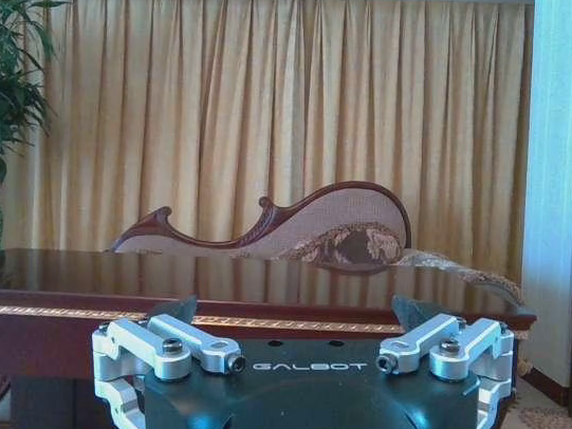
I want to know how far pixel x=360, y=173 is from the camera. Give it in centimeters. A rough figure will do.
289
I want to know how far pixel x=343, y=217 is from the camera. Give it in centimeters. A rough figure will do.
225
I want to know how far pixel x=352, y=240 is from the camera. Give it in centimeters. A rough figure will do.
205
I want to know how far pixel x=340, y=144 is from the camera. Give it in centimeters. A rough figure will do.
288
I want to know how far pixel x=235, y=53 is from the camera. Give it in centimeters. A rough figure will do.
282
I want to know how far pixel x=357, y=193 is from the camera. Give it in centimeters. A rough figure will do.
230
